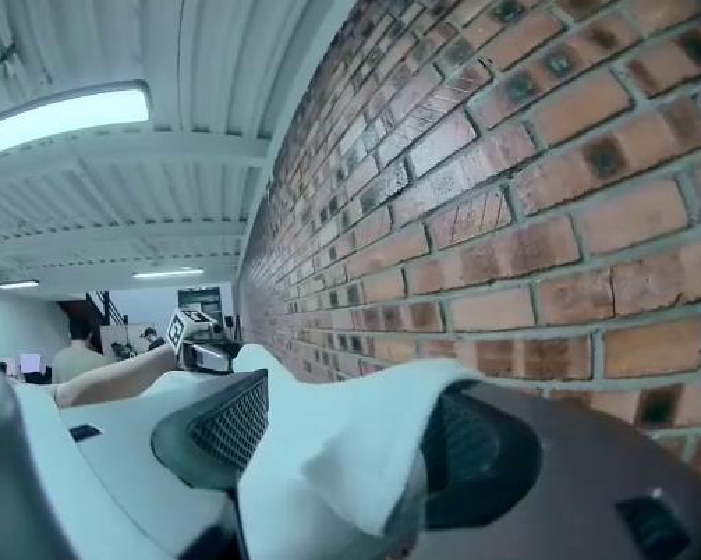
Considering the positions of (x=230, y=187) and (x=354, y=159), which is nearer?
(x=354, y=159)

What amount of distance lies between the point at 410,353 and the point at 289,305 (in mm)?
714

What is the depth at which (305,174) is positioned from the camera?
0.677 meters

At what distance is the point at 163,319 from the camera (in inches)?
172.88

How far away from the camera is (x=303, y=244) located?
743mm

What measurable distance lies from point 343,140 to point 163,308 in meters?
6.423

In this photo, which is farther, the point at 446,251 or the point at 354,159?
the point at 354,159

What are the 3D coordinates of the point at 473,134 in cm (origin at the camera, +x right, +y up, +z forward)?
(16.5, 18.8, 22.4)

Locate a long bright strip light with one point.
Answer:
(57, 119)

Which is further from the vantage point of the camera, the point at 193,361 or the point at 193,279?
the point at 193,279

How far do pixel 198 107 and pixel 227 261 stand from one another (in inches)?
129.16

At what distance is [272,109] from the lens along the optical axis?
107.8cm

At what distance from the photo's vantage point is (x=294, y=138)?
0.750m

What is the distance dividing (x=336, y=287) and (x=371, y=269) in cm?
15.6

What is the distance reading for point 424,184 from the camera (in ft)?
0.994

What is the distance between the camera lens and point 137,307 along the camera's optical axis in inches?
156.86

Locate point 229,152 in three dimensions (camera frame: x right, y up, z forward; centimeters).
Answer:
(-82.7, 88.2, 117.7)

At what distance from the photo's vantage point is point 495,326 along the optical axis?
9.25 inches
